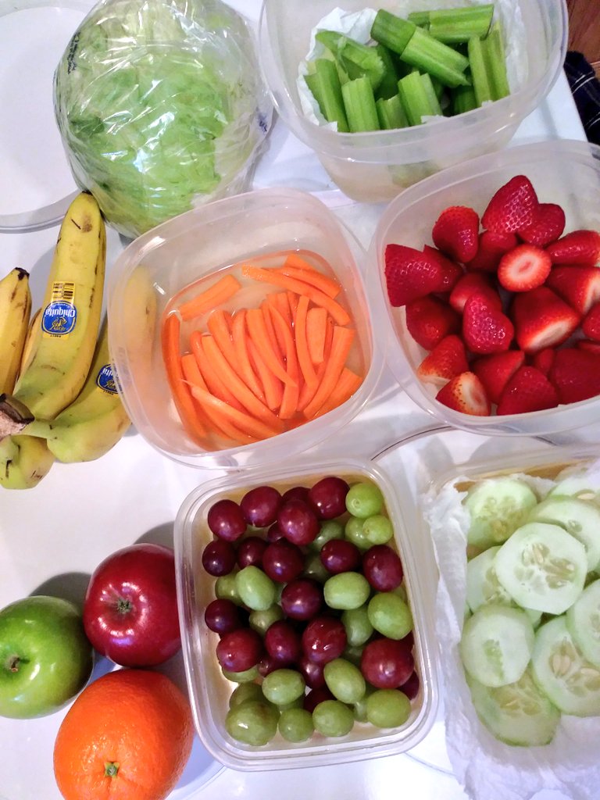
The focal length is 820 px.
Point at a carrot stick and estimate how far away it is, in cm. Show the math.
Position in the image: (177, 379)
Edges: (165, 319), (198, 443)
Span in the image = √((198 - 165)² + (443 - 319)²) = 128 px
Real span ≈ 8.9 cm
Distance = focal length × real span / span in the image = 820 × 8.9 / 128 = 57.0 cm
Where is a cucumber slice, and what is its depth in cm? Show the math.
Position in the image: (516, 711)
Edges: (466, 681), (555, 730)
Span in the image = √((555 - 466)² + (730 - 681)²) = 102 px
Real span ≈ 5.9 cm
Distance = focal length × real span / span in the image = 820 × 5.9 / 102 = 47.4 cm
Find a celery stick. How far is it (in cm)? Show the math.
Position in the image: (435, 58)
Edges: (408, 41), (468, 81)
Span in the image = √((468 - 408)² + (81 - 41)²) = 72 px
Real span ≈ 4.5 cm
Distance = focal length × real span / span in the image = 820 × 4.5 / 72 = 51.2 cm
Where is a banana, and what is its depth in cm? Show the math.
Position in the image: (88, 414)
Edges: (64, 462), (107, 326)
Span in the image = √((107 - 64)² + (462 - 326)²) = 143 px
Real span ≈ 9.0 cm
Distance = focal length × real span / span in the image = 820 × 9.0 / 143 = 51.6 cm
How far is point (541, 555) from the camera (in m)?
0.473
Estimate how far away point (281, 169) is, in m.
0.575
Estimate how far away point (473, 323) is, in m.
0.507
